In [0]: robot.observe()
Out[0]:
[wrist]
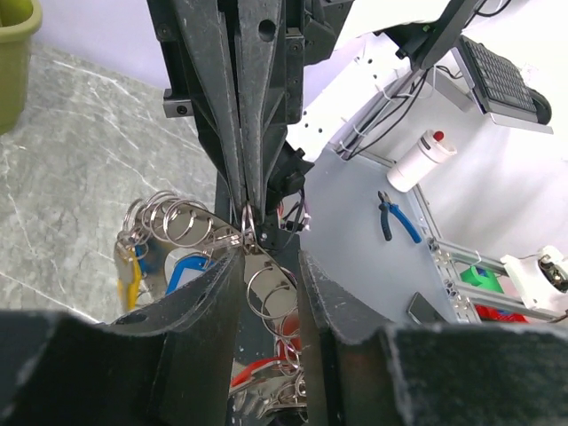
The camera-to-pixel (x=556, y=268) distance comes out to 34.7 inches.
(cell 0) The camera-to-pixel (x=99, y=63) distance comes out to 27.5 inches.
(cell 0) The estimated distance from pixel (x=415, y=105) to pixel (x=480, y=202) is 21.7 inches.
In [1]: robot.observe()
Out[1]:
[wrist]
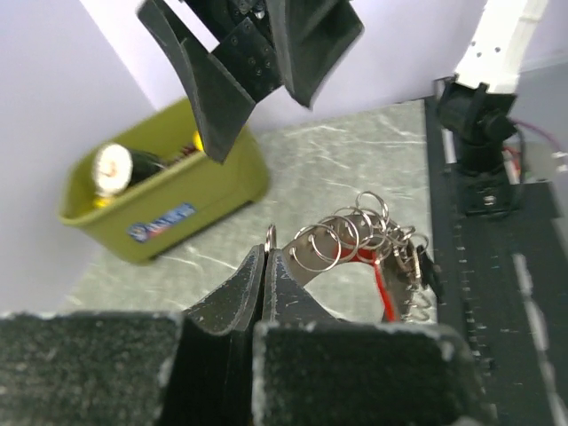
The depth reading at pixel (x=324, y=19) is 7.7 inches.
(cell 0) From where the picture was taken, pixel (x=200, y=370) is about 2.9 inches away.
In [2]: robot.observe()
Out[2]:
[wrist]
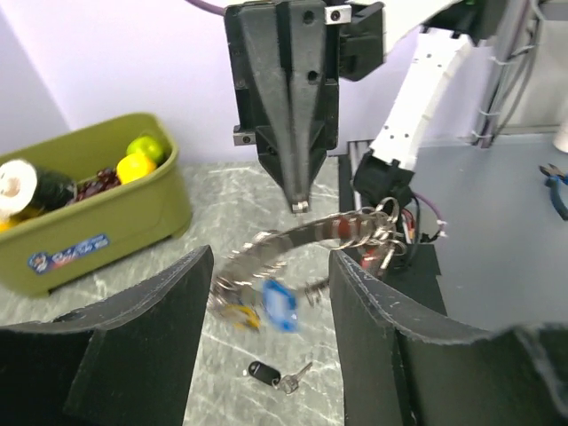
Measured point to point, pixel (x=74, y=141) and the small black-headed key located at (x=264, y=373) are 23.6 inches apart.
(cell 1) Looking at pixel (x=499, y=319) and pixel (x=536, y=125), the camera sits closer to pixel (x=499, y=319).
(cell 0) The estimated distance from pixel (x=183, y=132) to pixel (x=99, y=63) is 9.5 inches.
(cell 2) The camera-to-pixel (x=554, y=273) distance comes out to 20.8 inches.
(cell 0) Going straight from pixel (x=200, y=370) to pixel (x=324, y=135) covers 18.4 inches.
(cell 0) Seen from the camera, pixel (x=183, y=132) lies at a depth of 25.8 inches.
